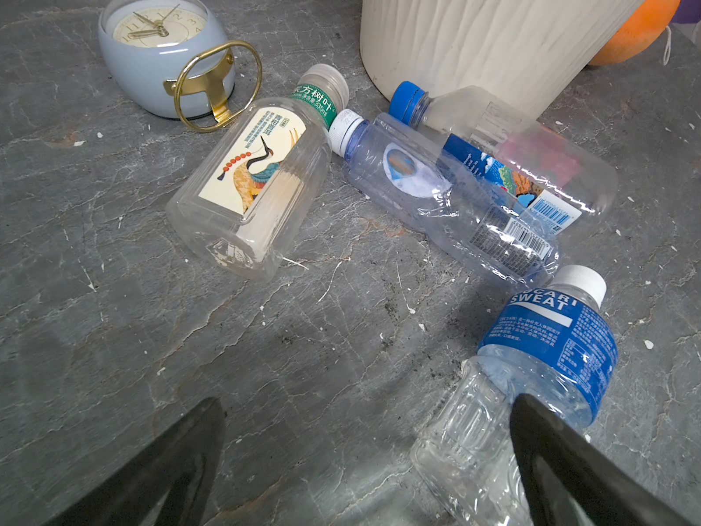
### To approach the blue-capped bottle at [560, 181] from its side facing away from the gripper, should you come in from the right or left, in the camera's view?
right

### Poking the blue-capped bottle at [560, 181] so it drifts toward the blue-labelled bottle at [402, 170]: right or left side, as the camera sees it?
right

